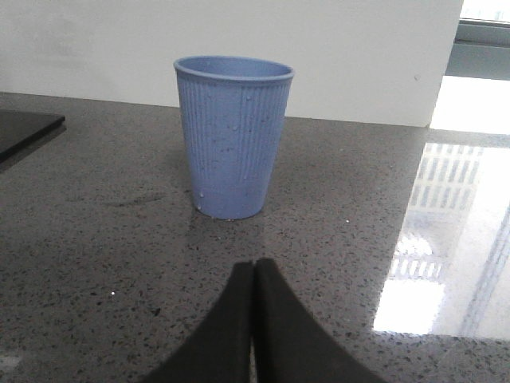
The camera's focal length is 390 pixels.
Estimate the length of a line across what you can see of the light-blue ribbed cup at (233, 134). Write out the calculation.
True span ≈ 12.4 cm
Opposite edges: (233, 57), (233, 219)
Span in pixels = 219 - 57 = 162 px
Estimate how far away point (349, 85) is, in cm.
52.7
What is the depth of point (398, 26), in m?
0.492
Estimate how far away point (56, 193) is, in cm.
30.6
